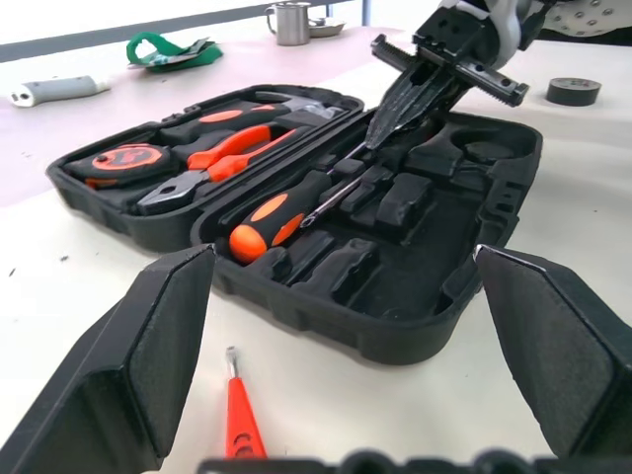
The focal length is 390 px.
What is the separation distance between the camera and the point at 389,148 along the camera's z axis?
27.9cm

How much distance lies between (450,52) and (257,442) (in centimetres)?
24.9

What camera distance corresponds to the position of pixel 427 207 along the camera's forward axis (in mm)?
241

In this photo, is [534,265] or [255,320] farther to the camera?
[255,320]

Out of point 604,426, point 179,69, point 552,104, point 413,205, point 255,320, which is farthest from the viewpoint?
point 179,69

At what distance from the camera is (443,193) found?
260mm

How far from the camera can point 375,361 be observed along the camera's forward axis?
0.157 meters

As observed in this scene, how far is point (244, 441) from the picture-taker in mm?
131

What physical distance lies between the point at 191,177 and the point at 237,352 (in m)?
0.128

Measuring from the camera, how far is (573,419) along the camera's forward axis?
0.217 ft

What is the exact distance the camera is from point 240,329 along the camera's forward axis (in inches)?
7.05

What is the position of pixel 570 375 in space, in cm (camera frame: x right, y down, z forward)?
(4.5, 2.4, 6.7)

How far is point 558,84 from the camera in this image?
42.3 centimetres

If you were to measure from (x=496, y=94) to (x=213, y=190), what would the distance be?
19.0 cm

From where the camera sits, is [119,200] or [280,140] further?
[280,140]

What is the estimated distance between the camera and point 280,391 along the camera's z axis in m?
0.151

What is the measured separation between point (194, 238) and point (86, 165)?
4.73 inches

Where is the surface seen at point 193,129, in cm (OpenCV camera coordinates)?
(-9.5, -8.8, 30.9)

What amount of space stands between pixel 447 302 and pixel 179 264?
0.388ft

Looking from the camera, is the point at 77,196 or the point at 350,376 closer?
the point at 350,376

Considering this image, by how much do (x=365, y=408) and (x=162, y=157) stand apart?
0.700ft

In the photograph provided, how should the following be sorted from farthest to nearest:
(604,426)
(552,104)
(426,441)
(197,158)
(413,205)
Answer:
(552,104) > (197,158) > (413,205) > (426,441) > (604,426)

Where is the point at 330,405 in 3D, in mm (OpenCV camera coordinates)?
(7, 62, 145)
